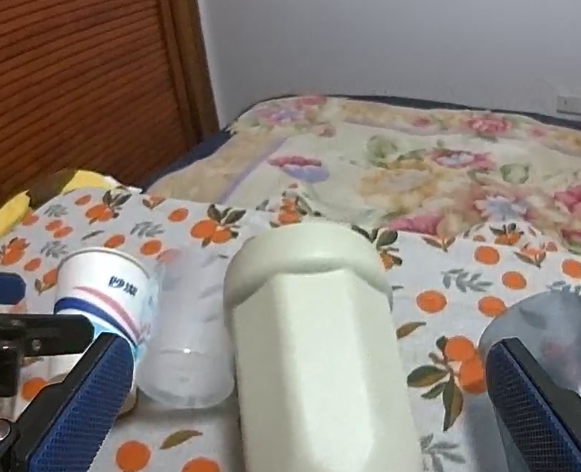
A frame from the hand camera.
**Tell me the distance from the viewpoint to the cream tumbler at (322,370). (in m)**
0.164 m

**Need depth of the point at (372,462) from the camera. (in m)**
0.137 m

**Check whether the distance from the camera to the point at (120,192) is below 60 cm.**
Yes

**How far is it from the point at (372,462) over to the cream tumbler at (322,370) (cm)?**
4.1 cm

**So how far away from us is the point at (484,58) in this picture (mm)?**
1739 mm

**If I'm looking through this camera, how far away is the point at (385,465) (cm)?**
13.7 cm

